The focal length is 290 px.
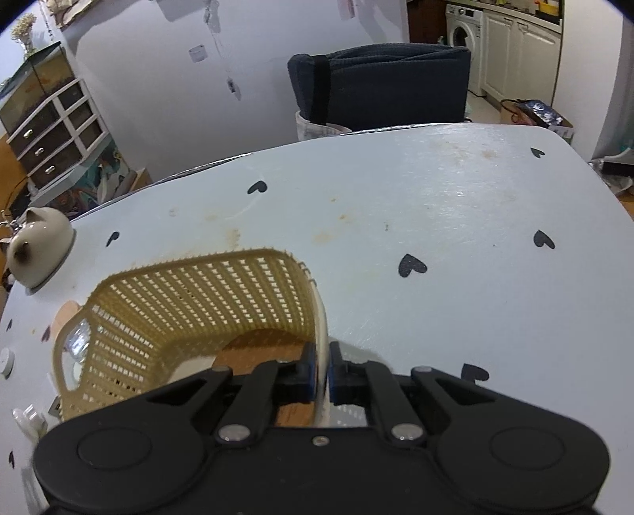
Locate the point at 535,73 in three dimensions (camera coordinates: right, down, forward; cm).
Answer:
(129.5, -123.3, 111.8)

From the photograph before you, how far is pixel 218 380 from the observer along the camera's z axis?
78mm

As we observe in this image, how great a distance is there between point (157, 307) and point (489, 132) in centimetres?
49.4

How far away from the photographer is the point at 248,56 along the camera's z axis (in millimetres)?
727

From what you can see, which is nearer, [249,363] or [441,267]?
[249,363]

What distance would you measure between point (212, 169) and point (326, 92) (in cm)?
26.5

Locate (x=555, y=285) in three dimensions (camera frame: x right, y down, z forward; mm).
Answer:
(226, 10, 221)

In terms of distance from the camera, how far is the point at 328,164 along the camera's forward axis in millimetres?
373

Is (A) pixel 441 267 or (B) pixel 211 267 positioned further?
(A) pixel 441 267

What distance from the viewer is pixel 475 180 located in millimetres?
316

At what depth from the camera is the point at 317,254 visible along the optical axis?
0.952 feet

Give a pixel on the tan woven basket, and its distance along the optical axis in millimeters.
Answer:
[197,300], 193 millimeters

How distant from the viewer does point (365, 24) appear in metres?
0.66

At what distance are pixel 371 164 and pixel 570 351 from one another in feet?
1.03

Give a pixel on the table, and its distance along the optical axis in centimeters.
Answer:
(436,237), 27.8 centimeters

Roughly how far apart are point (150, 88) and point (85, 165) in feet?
1.15

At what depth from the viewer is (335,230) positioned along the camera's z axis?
30.5 centimetres

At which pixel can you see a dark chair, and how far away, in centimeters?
(380, 82), 46.9 centimeters

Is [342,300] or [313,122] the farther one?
[313,122]

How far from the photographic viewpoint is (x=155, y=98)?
0.78 m
